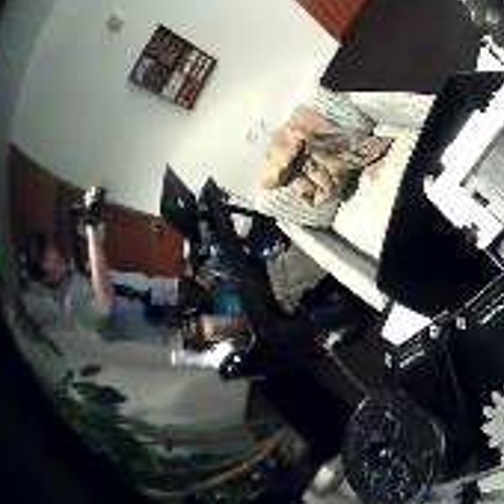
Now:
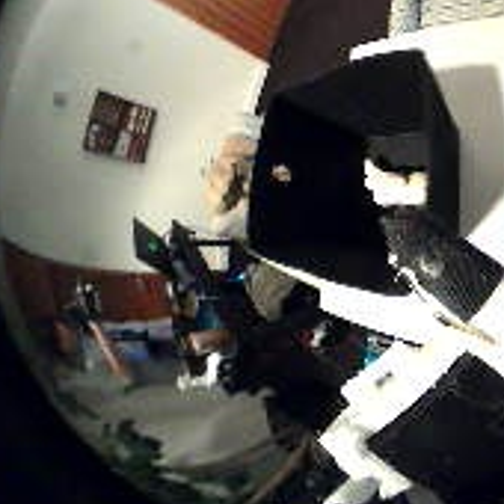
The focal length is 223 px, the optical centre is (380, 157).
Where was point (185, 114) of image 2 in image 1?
[246, 71]
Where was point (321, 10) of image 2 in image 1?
[403, 3]
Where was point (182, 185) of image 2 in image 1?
[227, 143]
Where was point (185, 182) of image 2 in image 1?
[231, 141]
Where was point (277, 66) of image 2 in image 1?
[349, 47]
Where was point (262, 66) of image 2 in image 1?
[333, 43]
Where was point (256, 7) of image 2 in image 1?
out of view
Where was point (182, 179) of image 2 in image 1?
[228, 137]
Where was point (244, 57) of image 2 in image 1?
[317, 30]
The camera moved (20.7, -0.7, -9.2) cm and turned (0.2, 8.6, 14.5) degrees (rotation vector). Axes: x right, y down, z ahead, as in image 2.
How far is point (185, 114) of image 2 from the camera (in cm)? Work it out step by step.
Match in image 1: (246, 71)
Lens distortion: too large to triangulate
Depth by eye ≈ 177.4 cm
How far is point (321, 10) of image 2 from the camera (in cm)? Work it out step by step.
Match in image 1: (403, 3)
Lens distortion: too large to triangulate
Depth by eye ≈ 229.2 cm
